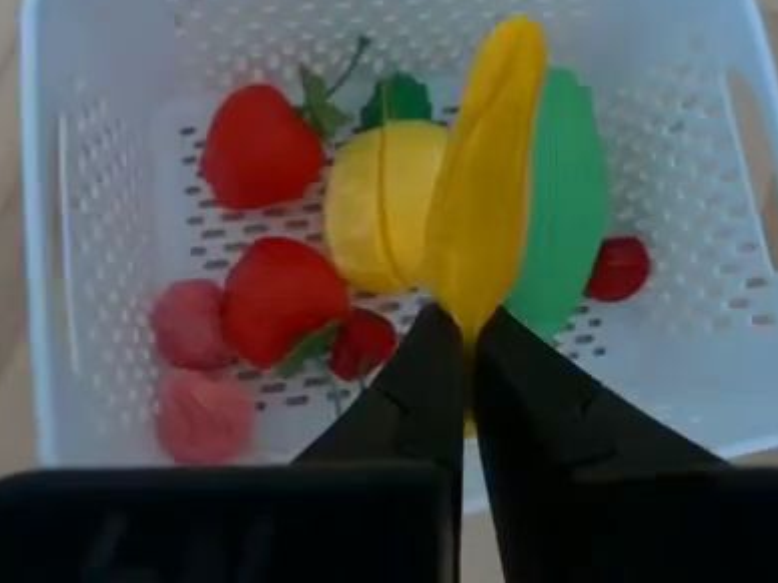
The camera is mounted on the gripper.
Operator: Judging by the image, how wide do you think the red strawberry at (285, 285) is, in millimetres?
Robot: Just about 41 millimetres.
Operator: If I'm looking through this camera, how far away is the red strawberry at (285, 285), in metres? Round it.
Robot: Close to 0.21 metres.
